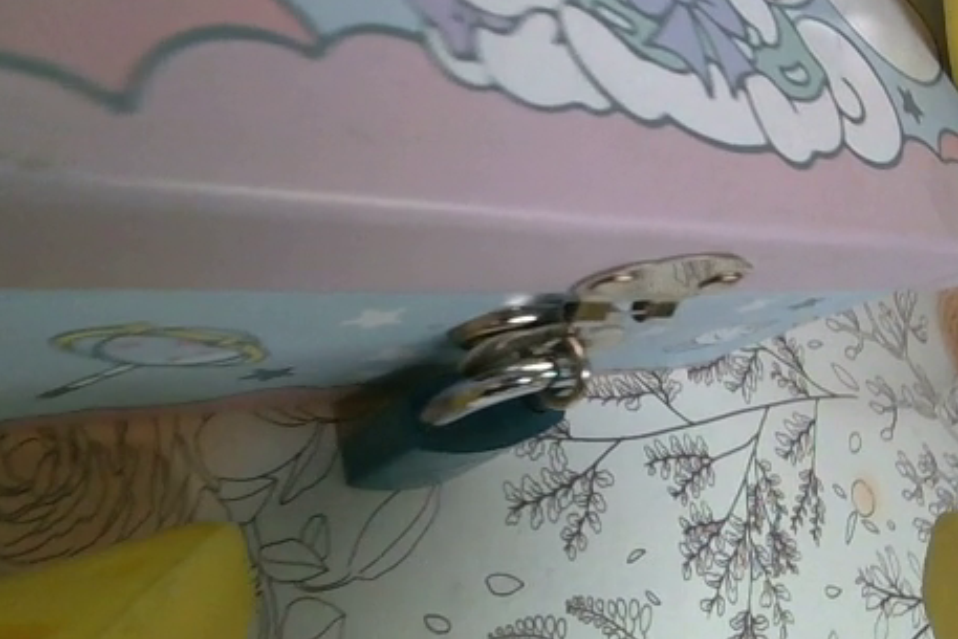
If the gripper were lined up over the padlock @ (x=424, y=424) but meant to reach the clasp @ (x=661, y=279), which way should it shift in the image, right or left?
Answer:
right
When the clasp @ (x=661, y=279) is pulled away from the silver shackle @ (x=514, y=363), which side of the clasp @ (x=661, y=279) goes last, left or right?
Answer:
left
